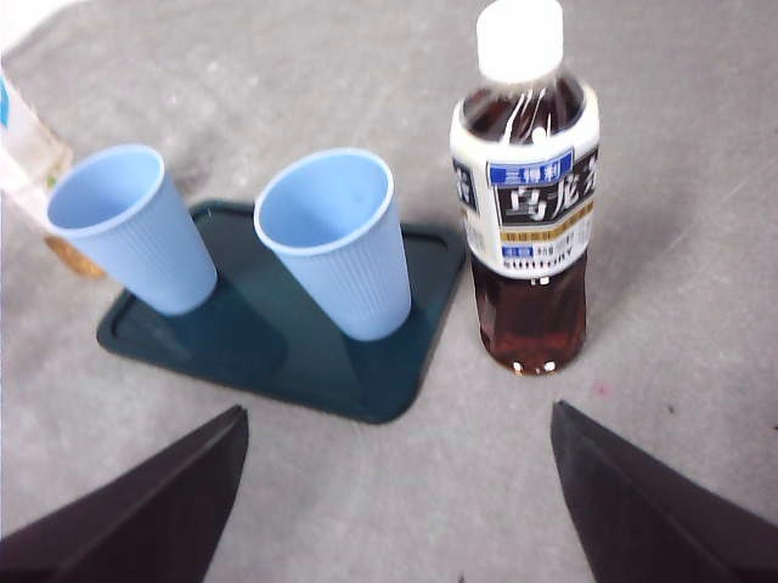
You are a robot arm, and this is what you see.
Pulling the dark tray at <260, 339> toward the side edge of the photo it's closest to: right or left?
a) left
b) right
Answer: a
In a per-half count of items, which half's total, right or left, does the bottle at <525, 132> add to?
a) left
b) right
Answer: b
